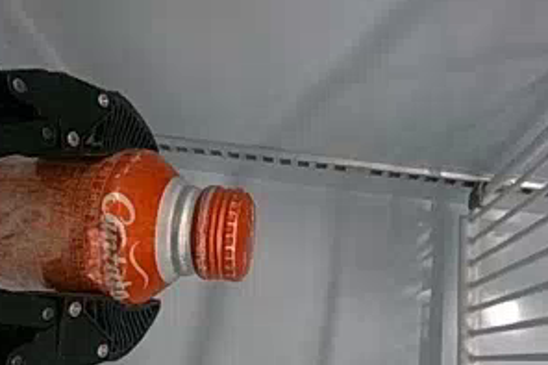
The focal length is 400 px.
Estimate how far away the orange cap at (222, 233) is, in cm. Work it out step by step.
Physical size: about 3.7 cm
Opposite edges: (219, 278), (226, 187)
Apparent size = sqrt((226 - 219)^2 + (278 - 187)^2) = 91 px
Distance = focal length * physical size / apparent size = 400 * 3.7 / 91 = 16.3 cm
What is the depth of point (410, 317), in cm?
30.9
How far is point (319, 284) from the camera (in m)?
0.318
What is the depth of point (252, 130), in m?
0.291
